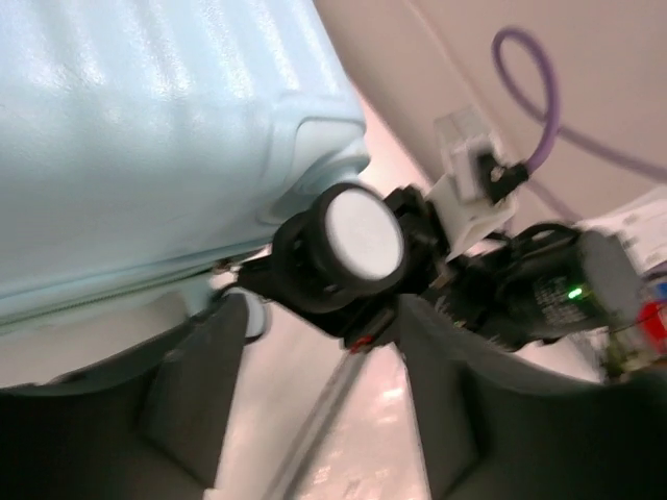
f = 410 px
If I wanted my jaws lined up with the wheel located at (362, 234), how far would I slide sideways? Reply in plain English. Approximately 1.9 cm to the right.
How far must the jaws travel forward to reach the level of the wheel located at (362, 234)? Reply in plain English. Approx. 4.6 cm.
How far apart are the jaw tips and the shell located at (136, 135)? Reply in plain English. 8.4 cm away.
